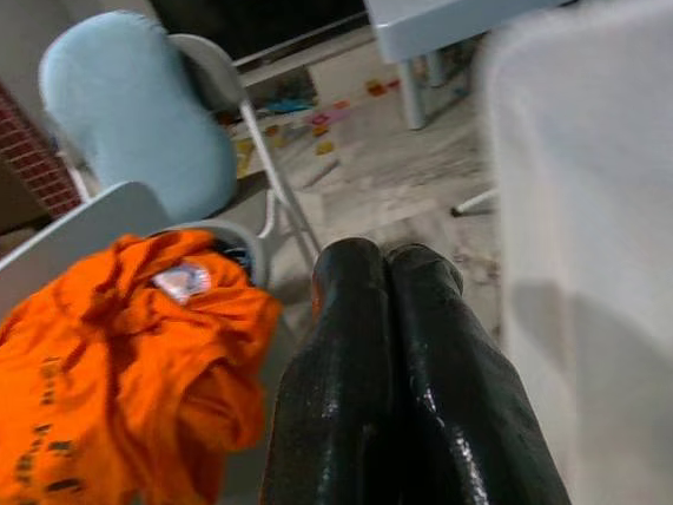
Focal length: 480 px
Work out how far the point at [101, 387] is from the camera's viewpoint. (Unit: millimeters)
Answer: 398mm.
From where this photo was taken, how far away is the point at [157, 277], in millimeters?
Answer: 480mm.
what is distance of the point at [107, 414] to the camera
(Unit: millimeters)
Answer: 384mm.
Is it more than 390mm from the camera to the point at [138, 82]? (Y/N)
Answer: Y.
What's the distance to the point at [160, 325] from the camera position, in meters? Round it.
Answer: 0.44m.
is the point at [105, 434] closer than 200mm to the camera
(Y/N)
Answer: N.
